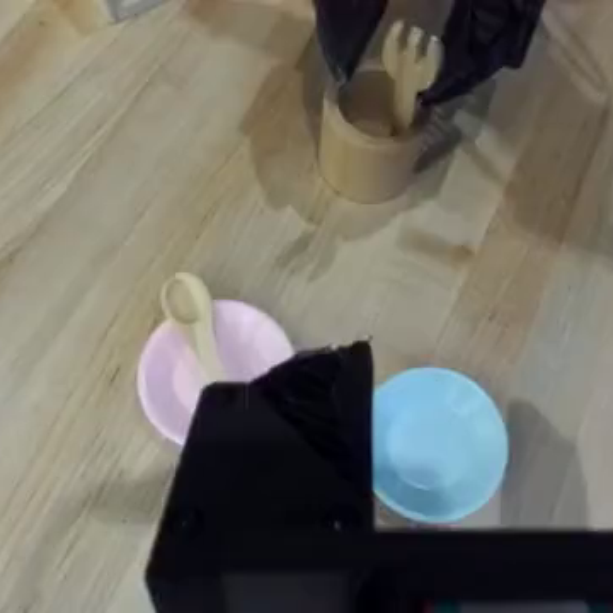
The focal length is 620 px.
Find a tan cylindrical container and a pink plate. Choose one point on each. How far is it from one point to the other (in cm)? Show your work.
Tan cylindrical container: at (366, 154), depth ~ 32.9 cm
Pink plate: at (252, 341), depth ~ 32.9 cm
Offset in the image plane ~ 11.6 cm
Depth offset = 32.9 - 32.9 = 0.0 cm
Straight-line distance = sqrt(offset in the image plane**2 + depth offset**2) = sqrt(11.6**2 + 0.0**2) = 11.6 cm
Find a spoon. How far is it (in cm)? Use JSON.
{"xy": [184, 292], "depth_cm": 32.3}
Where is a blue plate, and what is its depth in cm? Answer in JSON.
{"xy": [438, 426], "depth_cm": 32.9}
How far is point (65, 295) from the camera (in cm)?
33.2
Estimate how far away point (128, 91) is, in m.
0.380
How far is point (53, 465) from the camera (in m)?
0.302
